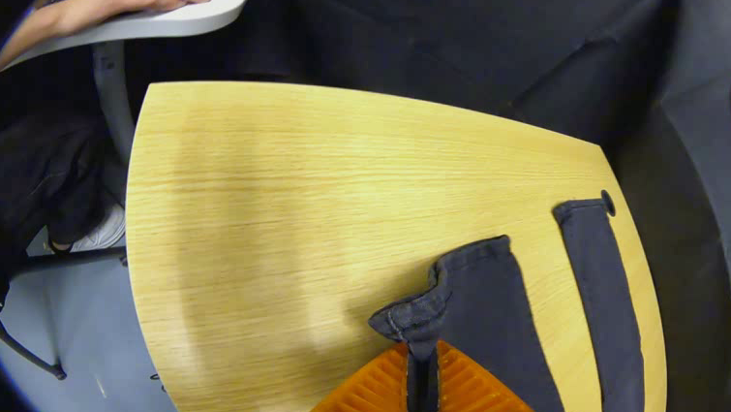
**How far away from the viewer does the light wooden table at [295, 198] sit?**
about 6.9in

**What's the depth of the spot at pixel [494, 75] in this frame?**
about 24.9in

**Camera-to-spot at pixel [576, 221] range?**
about 12.0in

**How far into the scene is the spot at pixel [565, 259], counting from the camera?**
about 11.1in

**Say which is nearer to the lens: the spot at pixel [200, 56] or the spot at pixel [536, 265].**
the spot at pixel [536, 265]

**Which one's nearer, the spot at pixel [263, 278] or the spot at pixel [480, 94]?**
the spot at pixel [263, 278]

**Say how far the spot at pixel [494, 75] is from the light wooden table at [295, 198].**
about 26.2in

